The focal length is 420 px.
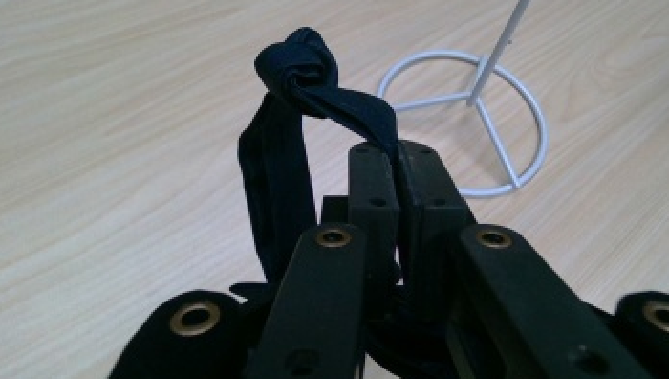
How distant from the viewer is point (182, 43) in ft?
1.095

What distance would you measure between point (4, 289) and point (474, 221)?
0.269 metres

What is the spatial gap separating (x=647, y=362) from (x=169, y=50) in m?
0.350

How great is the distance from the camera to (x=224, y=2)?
1.172ft

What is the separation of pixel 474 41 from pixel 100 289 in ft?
1.120

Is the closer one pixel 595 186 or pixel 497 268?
pixel 497 268

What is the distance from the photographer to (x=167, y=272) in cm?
25.4

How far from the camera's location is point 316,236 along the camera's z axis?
7.8 cm

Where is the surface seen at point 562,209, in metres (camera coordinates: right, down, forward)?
(0.166, 0.015, 0.291)

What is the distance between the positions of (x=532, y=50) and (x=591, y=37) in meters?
0.072

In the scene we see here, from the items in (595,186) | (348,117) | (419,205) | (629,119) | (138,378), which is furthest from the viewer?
(629,119)

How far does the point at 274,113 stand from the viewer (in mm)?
126

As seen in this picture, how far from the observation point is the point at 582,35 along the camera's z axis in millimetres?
376

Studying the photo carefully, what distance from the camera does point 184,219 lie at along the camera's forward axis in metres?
0.269

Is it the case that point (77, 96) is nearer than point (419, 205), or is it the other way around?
point (419, 205)

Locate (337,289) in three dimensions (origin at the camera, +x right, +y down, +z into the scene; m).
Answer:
(0.001, 0.016, 0.065)

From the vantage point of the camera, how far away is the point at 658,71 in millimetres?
363
